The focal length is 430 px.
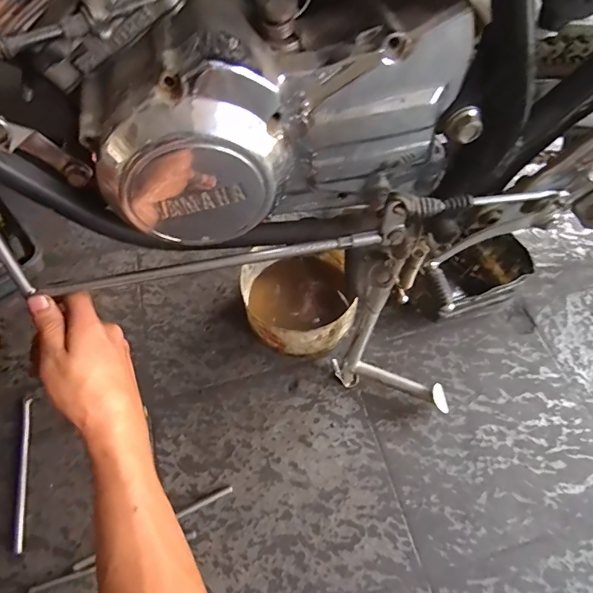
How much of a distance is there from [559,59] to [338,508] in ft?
1.700

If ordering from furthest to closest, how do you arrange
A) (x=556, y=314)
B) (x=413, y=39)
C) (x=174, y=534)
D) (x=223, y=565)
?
(x=556, y=314) → (x=223, y=565) → (x=174, y=534) → (x=413, y=39)

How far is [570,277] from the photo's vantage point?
71.8 centimetres

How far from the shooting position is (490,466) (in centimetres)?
56.9

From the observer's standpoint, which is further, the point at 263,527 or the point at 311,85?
the point at 263,527

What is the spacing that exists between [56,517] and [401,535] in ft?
1.441

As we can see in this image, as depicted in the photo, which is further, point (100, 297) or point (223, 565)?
point (100, 297)

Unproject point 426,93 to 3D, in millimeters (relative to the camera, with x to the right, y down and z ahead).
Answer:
(85, -132, 281)

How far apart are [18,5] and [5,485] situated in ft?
1.921

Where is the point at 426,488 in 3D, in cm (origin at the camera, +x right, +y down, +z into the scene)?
(16.9, 24.9, 56.0)

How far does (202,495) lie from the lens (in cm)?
56.0

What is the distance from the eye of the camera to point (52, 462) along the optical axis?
1.933 ft

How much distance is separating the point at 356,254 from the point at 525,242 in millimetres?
482

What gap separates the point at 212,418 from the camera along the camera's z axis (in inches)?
24.18

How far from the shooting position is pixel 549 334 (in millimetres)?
667

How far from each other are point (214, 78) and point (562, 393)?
0.625 metres

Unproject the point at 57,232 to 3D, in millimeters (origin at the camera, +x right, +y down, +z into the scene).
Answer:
(-431, -115, 777)

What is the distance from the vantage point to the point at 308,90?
0.274m

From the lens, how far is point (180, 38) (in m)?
0.257

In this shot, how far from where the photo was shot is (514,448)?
581 mm

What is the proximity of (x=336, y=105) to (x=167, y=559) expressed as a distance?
0.328m

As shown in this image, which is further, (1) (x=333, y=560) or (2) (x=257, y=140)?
(1) (x=333, y=560)

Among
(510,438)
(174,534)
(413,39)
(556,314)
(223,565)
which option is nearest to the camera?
(413,39)
